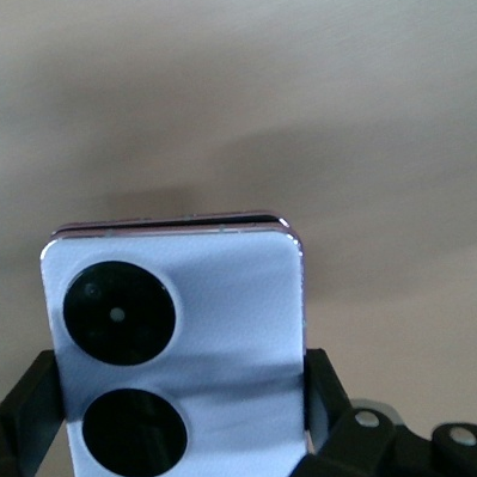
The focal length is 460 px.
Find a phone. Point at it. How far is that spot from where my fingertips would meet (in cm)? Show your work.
Where the fingertips would meet: pixel (183, 362), depth ≈ 16.4 cm
Phone: pixel (178, 312), depth ≈ 12.9 cm
Forward = object depth - fingertip depth = 12.9 - 16.4 = -3.5 cm
Right of the fingertips ≈ 0.1 cm
Down from the fingertips ≈ -2.7 cm
Straight-line distance = √(forward² + right² + down²) = √((-3.5)² + 0.1² + (-2.7)²) = 4.4 cm
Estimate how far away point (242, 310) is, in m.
0.128
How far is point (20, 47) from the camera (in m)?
0.191
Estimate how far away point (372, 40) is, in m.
0.188
